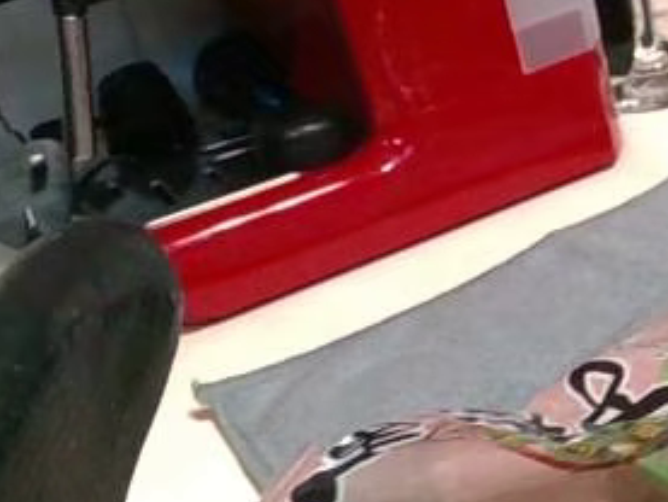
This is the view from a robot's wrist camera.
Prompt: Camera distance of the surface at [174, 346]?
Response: ~10.5 cm

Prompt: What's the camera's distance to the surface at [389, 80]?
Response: ~36.7 cm

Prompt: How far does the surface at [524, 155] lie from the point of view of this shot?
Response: ~38.5 cm

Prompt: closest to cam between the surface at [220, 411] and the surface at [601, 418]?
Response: the surface at [601, 418]

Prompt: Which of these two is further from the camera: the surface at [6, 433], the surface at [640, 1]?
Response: the surface at [640, 1]

